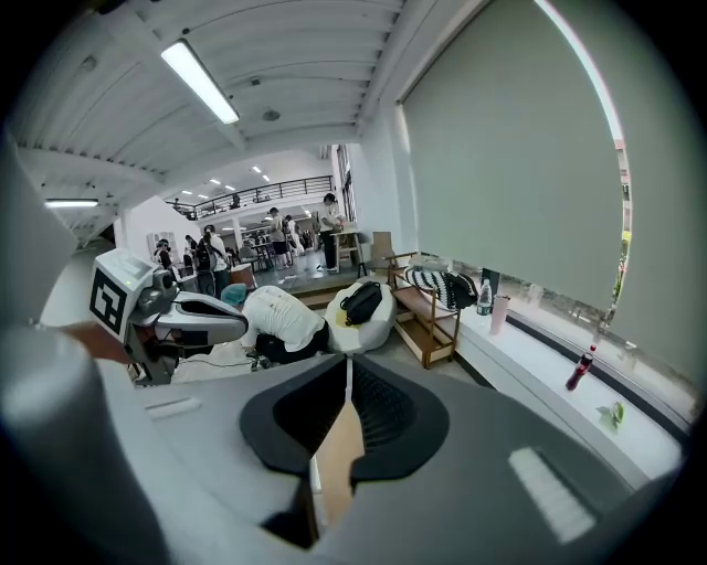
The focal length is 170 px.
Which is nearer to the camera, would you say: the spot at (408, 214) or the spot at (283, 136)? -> the spot at (408, 214)
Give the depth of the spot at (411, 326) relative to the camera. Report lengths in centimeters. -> 168 cm
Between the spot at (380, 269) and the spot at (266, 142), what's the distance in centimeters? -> 283 cm
